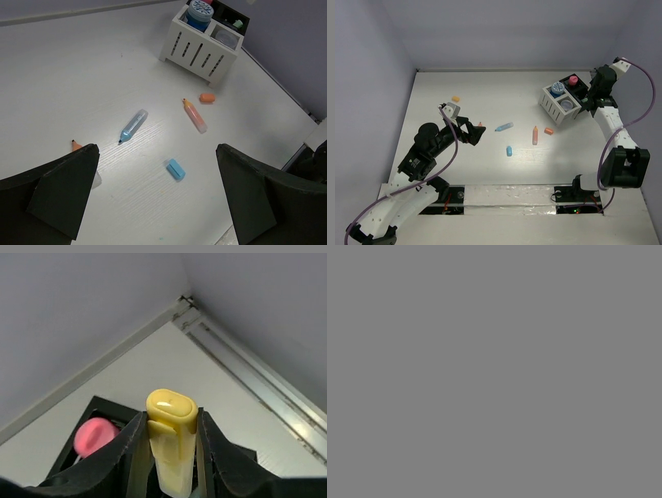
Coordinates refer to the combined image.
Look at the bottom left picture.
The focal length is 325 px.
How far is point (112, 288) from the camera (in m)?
0.496
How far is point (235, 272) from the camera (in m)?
0.394
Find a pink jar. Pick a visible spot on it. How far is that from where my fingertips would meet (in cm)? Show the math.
Where the fingertips would meet: pixel (173, 420), depth ≈ 14.9 cm
Pink jar: pixel (93, 435), depth ≈ 30.7 cm
Ahead = object depth - fingertip depth = 30.7 - 14.9 = 15.8 cm
Right of the fingertips ≈ -8.2 cm
Down from the fingertips ≈ 3.5 cm
Distance = √(ahead² + right² + down²) = √(15.8² + (-8.2)² + 3.5²) = 18.1 cm
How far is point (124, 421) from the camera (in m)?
0.337
